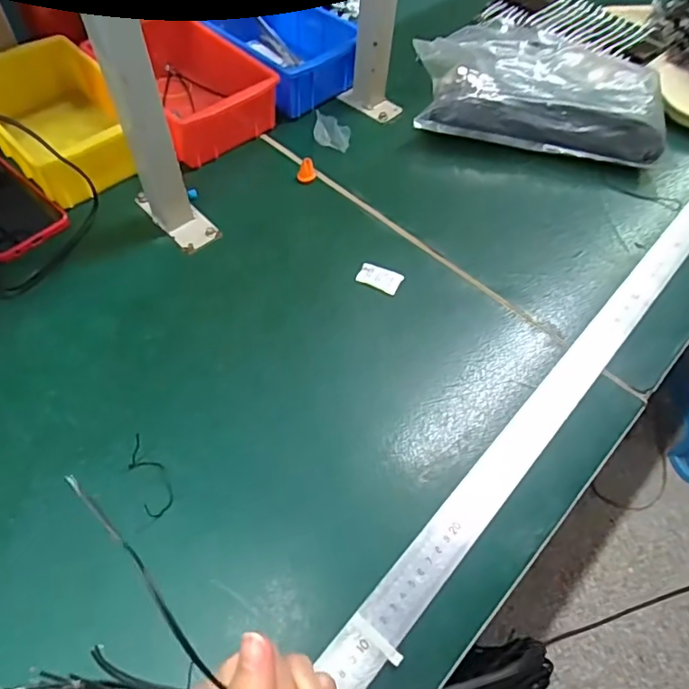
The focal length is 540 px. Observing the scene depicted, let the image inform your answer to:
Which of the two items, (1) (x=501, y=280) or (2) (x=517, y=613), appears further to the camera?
(2) (x=517, y=613)

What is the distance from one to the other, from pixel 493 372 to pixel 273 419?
18.7cm

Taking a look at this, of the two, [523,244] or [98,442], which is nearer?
[98,442]

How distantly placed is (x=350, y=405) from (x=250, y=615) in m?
0.17

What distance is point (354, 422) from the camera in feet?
1.39

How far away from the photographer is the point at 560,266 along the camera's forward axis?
1.722 ft

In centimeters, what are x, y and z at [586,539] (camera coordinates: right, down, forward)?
(49.7, 40.1, 110.1)

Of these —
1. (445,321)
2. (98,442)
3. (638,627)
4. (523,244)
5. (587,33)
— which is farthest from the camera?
(638,627)

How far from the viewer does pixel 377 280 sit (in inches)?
19.95

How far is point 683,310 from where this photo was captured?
1.627 feet

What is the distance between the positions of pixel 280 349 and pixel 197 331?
2.99 inches

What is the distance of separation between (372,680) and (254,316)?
0.968ft

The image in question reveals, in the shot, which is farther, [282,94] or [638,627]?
[638,627]

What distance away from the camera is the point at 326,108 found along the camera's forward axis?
25.65 inches

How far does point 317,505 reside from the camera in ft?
1.28

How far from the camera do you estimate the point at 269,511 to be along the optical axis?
0.39 meters

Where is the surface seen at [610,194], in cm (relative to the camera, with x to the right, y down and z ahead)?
(29.3, -16.4, 58.8)

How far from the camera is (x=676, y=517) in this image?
1161 mm

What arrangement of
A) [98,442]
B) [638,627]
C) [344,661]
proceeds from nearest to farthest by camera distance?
[344,661]
[98,442]
[638,627]

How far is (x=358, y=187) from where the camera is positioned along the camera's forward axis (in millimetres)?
577

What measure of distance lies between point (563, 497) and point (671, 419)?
988mm

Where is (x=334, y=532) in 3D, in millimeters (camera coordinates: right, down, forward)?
(-7, 134, 381)

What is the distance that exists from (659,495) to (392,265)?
1.01m
